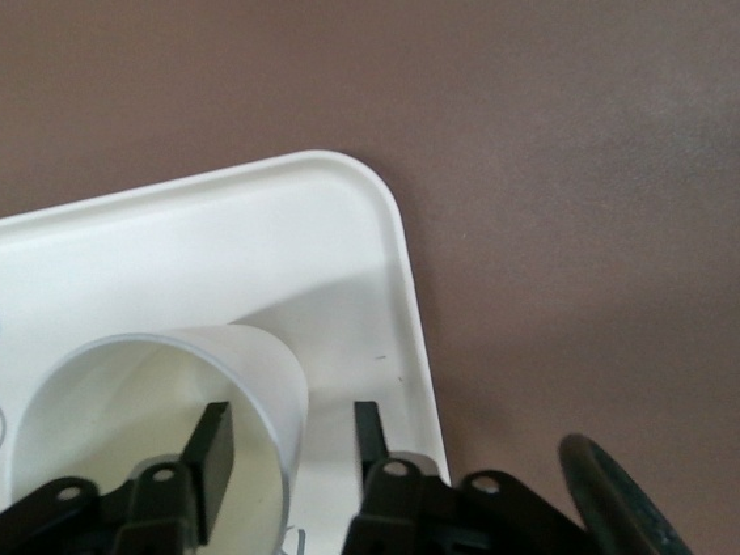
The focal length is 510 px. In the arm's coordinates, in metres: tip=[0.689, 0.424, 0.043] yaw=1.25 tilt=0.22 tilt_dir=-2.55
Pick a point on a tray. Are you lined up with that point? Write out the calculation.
Tray: pixel (284, 246)
Where the gripper would land: (290, 427)
Error right in the picture ≈ -0.011 m
Error up in the picture ≈ 0.059 m
Picture right, in the arm's axes = (cos(yaw), sin(yaw)) = (cos(1.25), sin(1.25)) = (0.315, 0.949)
Picture up, in the arm's axes = (-sin(yaw), cos(yaw)) = (-0.949, 0.315)
Move = error right · picture right + error up · picture up = -0.011 · (0.315, 0.949) + 0.059 · (-0.949, 0.315) = (-0.059, 0.008) m
Goal = tip + move = (0.689, 0.424) + (-0.059, 0.008) = (0.630, 0.432) m
Length of the move = √((-0.059)² + 0.008²) = 0.060 m
Lined up (within 0.02 m)? 0.060 ≥ 0.02, so no
